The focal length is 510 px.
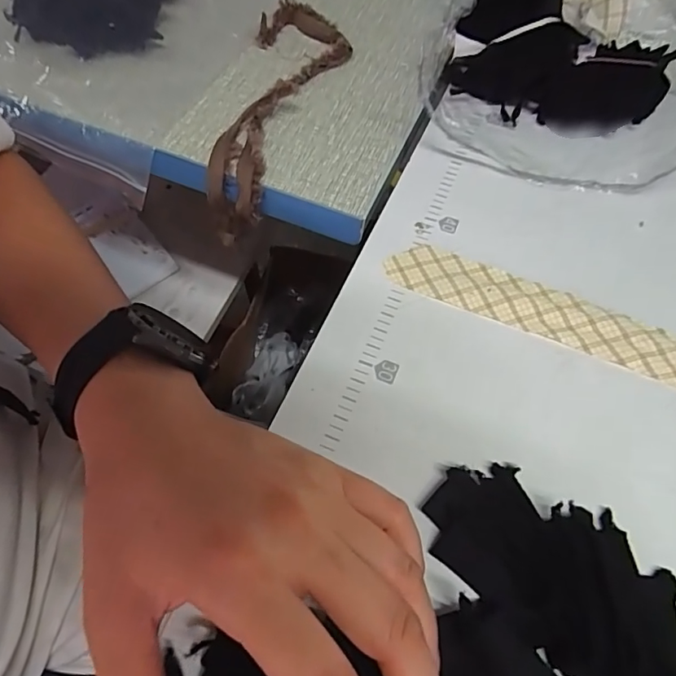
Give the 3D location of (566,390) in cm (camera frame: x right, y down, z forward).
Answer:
(10.2, 2.3, 23.5)

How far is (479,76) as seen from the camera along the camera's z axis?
0.331m

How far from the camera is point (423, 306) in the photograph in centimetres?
25.8

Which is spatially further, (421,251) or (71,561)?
(71,561)

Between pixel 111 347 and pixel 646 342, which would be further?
pixel 646 342

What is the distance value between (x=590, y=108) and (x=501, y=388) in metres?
0.206

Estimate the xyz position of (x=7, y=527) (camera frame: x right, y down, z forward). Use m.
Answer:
(-0.206, 0.118, 0.307)

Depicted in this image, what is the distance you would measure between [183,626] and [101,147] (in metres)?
0.281

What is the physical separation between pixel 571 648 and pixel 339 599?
8.7 centimetres

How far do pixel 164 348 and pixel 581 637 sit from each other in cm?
18.3

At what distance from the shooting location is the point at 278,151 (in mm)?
314

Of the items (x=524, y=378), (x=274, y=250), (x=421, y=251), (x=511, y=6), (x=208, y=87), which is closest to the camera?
(x=524, y=378)

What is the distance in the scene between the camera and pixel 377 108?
13.24 inches

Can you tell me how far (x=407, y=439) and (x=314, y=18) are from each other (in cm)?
31.4

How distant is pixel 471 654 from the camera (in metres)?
0.174

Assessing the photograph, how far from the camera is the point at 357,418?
22.7 centimetres

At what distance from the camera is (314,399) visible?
229mm

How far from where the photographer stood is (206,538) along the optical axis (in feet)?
0.473

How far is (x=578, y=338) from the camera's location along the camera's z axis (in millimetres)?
248

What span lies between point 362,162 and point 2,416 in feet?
0.934

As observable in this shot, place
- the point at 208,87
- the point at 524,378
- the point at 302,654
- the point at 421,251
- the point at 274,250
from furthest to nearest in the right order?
the point at 274,250
the point at 208,87
the point at 421,251
the point at 524,378
the point at 302,654

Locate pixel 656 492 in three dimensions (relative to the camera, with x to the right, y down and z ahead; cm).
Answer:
(12.6, 6.1, 21.1)

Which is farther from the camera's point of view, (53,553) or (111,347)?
(53,553)
